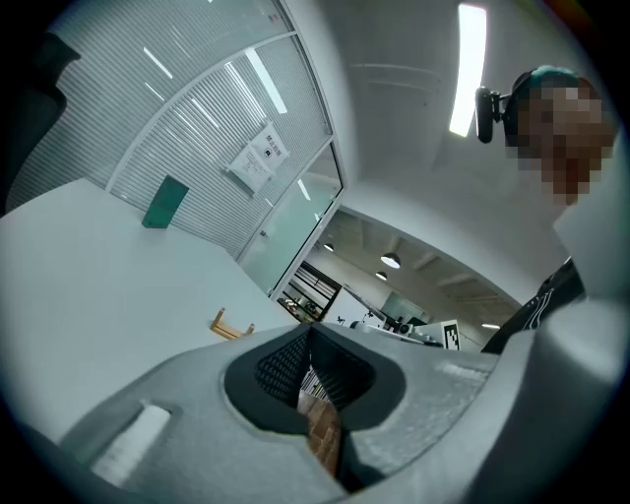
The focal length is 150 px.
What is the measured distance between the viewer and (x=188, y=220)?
0.81 meters

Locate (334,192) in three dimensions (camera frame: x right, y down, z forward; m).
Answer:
(0.352, -0.924, 2.290)

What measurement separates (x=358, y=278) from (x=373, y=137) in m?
4.37

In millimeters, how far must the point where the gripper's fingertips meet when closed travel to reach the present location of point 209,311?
443

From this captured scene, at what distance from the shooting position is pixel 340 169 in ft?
6.37

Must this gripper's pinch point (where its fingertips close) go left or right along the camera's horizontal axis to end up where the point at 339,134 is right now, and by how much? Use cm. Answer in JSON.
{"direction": "right", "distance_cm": 31.0}

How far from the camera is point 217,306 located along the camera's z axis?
43.1 cm

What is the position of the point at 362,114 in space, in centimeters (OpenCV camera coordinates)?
(71.0, -190.6, 160.6)

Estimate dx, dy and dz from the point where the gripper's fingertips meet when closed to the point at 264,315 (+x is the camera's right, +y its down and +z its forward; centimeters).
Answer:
(-21.4, 23.0, 48.3)

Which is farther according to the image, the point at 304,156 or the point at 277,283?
the point at 277,283

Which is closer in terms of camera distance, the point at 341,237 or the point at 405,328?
the point at 405,328

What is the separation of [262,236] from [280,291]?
885 mm

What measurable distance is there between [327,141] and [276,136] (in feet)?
2.32

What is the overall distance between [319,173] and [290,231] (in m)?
0.94

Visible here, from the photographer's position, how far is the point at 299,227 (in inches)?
88.34

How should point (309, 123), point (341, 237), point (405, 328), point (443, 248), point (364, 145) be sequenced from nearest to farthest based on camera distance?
point (405, 328) < point (309, 123) < point (443, 248) < point (364, 145) < point (341, 237)

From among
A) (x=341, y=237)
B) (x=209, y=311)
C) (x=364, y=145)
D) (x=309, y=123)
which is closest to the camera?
(x=209, y=311)

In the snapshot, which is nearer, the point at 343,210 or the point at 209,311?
the point at 209,311

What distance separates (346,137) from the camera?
160.6 cm

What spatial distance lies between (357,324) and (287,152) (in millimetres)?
1384

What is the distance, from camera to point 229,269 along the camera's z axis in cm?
80.3

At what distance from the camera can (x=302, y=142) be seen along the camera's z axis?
3.989 ft

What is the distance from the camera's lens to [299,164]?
1.34 metres

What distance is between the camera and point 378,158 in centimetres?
241.8

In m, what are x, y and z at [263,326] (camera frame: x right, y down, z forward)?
(-0.184, 0.289, 0.510)

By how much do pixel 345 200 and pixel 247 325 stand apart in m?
2.34

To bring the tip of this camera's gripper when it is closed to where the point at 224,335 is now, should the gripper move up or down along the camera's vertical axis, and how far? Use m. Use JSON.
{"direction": "down", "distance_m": 0.173}
